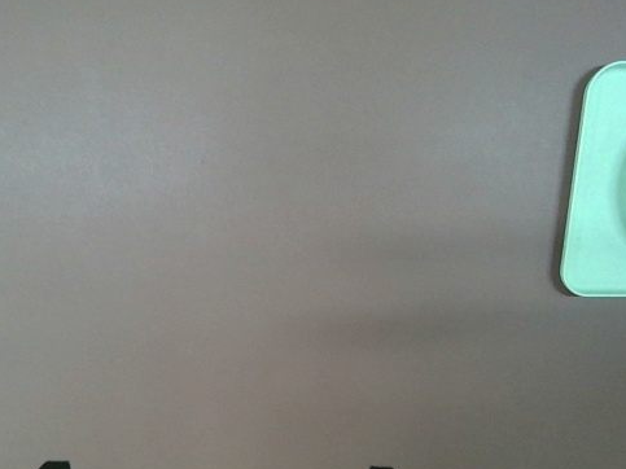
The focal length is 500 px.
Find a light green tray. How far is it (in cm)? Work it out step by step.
Position in the image: (612, 259)
Endpoints: (611, 64), (611, 296)
Span in pixels = 296 - 64 = 232 px
Real span ≈ 26.6 cm
Distance from the camera = focal length * real span / span in pixels = 500 * 26.6 / 232 = 57.3 cm
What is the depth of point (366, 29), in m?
0.558
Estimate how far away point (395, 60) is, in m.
0.564
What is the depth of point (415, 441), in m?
0.661
